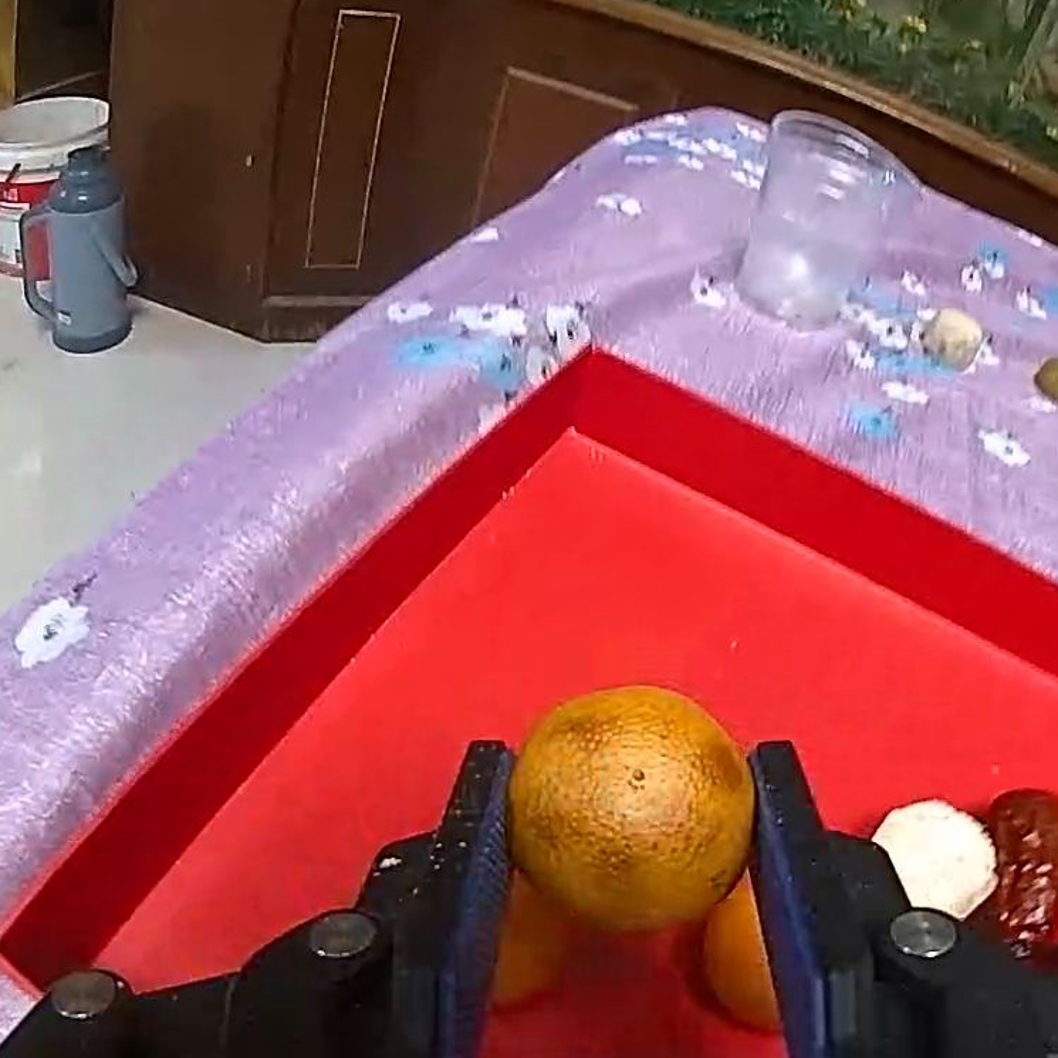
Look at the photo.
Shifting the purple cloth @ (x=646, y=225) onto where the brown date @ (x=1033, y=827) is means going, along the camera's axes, 90 millimeters right, 226 millimeters down and 229 millimeters back.
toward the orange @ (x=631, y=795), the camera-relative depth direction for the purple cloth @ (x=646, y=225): closer
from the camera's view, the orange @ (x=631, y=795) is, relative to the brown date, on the left.
